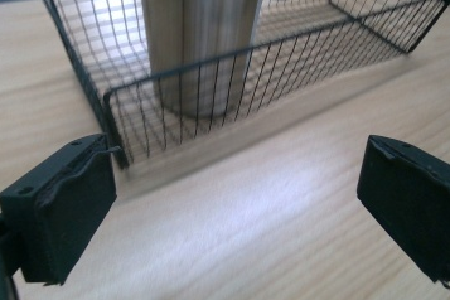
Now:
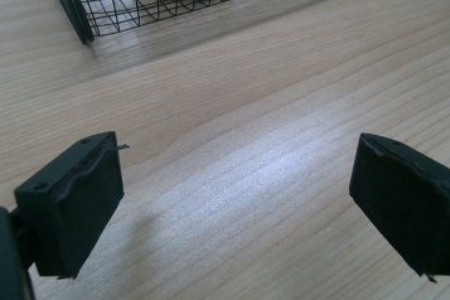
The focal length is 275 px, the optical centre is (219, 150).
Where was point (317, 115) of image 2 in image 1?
[311, 233]
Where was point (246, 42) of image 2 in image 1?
[252, 161]
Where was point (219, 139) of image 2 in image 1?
[233, 259]
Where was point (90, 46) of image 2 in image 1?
[125, 168]
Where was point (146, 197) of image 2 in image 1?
out of view
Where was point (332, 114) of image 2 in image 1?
[323, 231]
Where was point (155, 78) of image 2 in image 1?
[179, 200]
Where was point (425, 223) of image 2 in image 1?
on the gripper
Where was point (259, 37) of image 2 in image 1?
[262, 156]
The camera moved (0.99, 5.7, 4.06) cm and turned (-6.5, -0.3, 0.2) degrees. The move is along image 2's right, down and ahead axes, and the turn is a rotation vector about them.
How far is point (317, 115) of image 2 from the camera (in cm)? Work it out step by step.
In image 1: (311, 233)
Lens distortion: small
With the camera's turn undone = (311, 233) rotated by (6.5, 0.3, -0.2) degrees = (310, 200)
Shift in y = 200 - 115 = 85 px
Pixels from centre = 200 - 150 = 50 px
Depth = (focal length * move down - pixels from centre * move ahead) / shift = (275 * 5.7 - 50 * 4.06) / 85 = (1567.5 - 203) / 85 = 1364.5 / 85 = 16.1 cm
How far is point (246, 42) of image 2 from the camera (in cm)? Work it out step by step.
In image 1: (252, 161)
Lens distortion: small
With the camera's turn undone = (252, 161) rotated by (6.5, 0.3, -0.2) degrees = (254, 130)
Shift in y = 130 - 42 = 88 px
Pixels from centre = 130 - 150 = -20 px
Depth = (focal length * move down - pixels from centre * move ahead) / shift = (275 * 5.7 - (-20) * 4.06) / 88 = (1567.5 - (-81.2)) / 88 = 1648.7 / 88 = 18.7 cm
